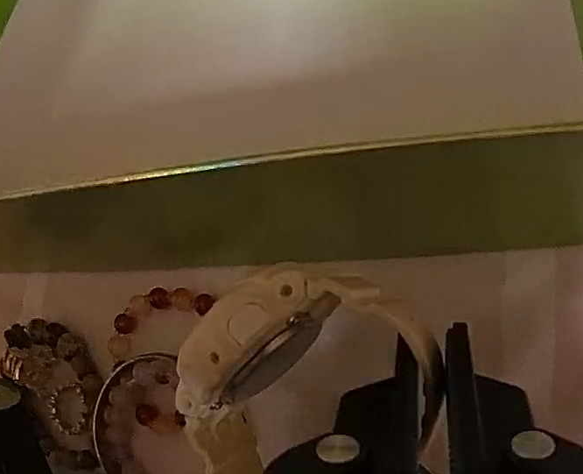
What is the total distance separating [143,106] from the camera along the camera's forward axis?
23.7 cm

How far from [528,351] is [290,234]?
7.8 centimetres

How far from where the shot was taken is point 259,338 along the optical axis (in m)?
0.115

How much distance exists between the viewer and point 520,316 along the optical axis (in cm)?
14.9

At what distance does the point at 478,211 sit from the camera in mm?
129

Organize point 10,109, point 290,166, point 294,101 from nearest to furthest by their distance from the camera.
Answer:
1. point 290,166
2. point 294,101
3. point 10,109

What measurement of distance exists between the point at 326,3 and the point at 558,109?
4.36 inches

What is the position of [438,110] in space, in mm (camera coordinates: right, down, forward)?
(50, -44, 180)

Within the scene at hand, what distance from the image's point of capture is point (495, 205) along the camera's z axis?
12.4 cm

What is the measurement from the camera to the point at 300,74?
8.21 inches

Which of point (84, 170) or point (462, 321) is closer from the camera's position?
point (462, 321)

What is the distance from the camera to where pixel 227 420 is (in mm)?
125

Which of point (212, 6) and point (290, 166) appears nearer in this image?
point (290, 166)

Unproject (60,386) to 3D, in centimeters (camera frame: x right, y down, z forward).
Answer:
(-10.0, 6.2, 20.7)

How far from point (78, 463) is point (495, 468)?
176 millimetres

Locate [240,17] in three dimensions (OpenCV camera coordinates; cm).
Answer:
(-2.7, -9.9, 23.4)

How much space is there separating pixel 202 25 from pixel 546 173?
189 millimetres

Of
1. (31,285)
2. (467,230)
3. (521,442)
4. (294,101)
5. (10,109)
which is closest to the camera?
(521,442)

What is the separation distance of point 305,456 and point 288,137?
0.139 metres

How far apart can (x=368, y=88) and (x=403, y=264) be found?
69 mm

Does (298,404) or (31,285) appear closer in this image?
(298,404)

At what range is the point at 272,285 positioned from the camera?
4.64 inches

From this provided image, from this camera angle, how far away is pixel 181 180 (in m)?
0.123
